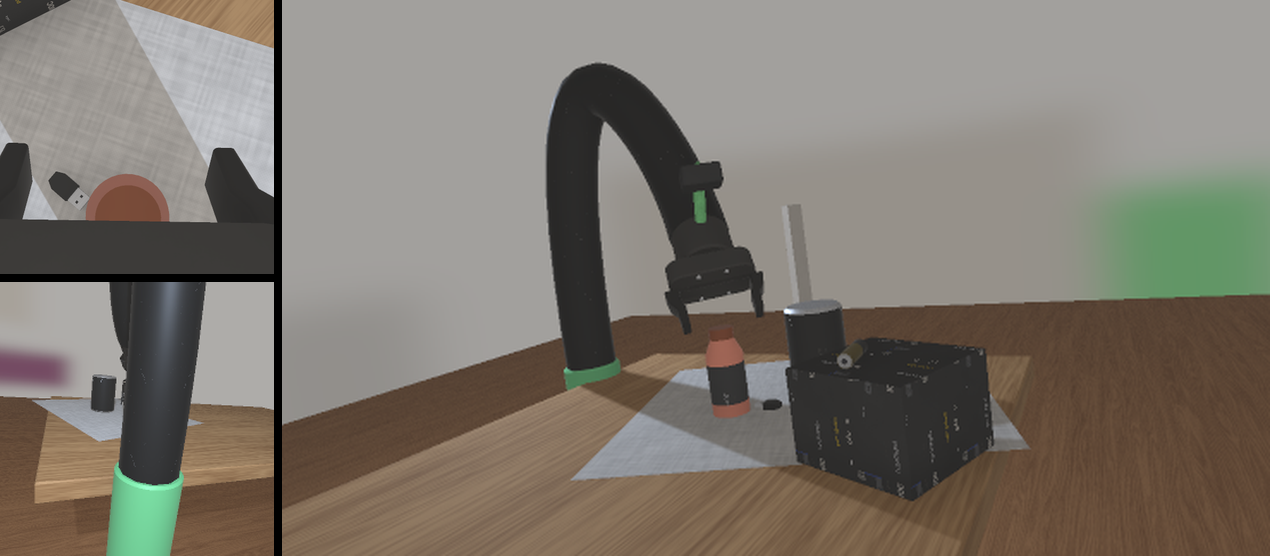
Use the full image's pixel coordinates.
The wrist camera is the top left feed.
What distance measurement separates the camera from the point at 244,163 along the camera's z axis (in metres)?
0.272

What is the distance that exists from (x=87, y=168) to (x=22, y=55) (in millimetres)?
107

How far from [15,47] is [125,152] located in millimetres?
125

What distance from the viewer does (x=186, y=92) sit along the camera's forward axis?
28.0 cm

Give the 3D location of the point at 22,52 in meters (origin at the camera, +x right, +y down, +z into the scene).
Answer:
(-0.094, -0.070, 0.282)

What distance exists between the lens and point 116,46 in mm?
285

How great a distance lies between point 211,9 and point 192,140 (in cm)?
11.3

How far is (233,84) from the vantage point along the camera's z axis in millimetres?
283

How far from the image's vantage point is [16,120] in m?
0.271

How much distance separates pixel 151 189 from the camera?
186 millimetres

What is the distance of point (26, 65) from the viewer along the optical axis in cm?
28.0

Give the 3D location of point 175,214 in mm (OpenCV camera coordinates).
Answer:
(28, 57, 263)

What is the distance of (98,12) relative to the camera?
29.0 centimetres
